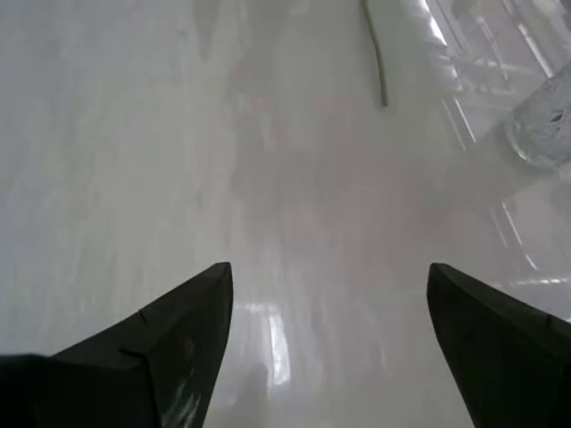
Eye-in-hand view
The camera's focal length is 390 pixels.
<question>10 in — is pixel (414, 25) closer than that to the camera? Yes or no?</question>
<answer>No.</answer>
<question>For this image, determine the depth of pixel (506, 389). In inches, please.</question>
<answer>2.8 in.</answer>
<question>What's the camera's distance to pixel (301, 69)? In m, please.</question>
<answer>0.282 m.</answer>
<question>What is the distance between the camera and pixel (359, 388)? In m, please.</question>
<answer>0.186 m.</answer>
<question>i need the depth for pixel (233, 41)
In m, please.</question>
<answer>0.273 m.</answer>
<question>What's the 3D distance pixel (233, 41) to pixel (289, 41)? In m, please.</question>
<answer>0.046 m.</answer>
